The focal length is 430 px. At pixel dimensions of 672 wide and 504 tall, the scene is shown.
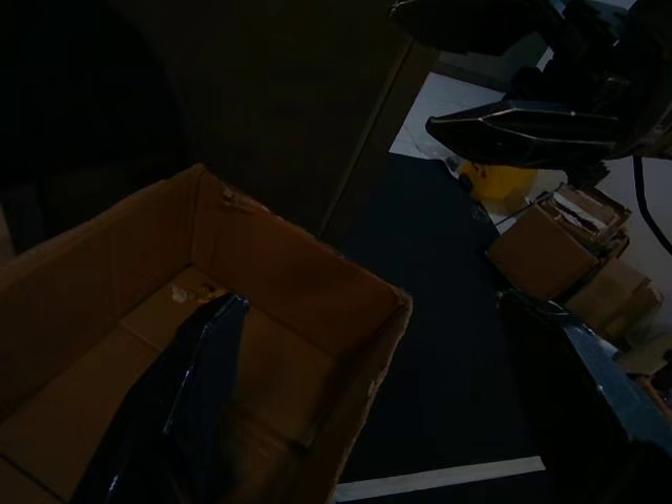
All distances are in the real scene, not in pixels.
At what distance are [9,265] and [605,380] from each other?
1.284ft

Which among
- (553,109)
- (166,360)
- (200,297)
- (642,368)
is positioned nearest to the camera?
(166,360)

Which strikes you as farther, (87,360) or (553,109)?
(87,360)

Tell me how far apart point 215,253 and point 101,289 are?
165 millimetres

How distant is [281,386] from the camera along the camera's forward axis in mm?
532

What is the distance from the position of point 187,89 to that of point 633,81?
0.525m

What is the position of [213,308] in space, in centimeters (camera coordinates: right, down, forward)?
(-2.8, 1.3, 9.3)

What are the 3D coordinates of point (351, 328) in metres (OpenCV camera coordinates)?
(0.013, 0.100, 0.550)

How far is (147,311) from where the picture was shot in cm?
51.9

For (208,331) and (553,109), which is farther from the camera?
(553,109)

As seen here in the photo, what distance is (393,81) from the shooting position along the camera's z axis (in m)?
0.606

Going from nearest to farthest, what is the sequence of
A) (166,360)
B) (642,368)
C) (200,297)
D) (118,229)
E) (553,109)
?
(166,360) → (553,109) → (118,229) → (200,297) → (642,368)

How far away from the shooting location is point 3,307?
0.328 m

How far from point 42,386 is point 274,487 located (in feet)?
0.842

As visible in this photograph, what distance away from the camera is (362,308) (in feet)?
1.717

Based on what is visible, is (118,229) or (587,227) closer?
(118,229)

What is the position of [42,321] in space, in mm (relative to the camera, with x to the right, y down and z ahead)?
(-263, 63, 375)

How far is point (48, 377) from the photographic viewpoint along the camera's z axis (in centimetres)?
42.4

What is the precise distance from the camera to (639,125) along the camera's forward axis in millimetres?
169

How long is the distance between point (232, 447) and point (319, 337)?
177 millimetres

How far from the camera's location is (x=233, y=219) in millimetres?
528

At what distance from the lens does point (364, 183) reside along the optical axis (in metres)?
0.743

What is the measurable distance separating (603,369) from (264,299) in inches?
21.17
